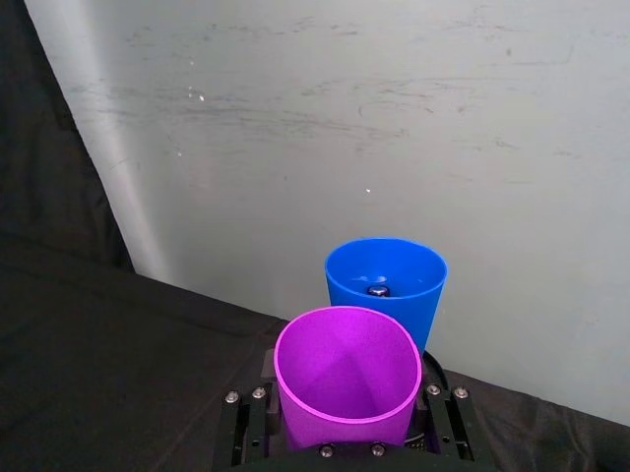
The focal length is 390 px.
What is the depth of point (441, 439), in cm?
11.9
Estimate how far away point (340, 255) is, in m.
0.219
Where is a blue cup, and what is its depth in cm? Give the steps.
Location: (399, 269)
Edges: (332, 251), (436, 305)
Apparent size = √((436 - 332)² + (305 - 251)²) = 117 px
Physical size ≈ 6.2 cm
Depth = focal length · physical size / apparent size = 390 · 6.2 / 117 = 20.7 cm
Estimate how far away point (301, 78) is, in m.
0.608
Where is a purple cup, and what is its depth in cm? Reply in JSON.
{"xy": [346, 363], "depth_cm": 15.0}
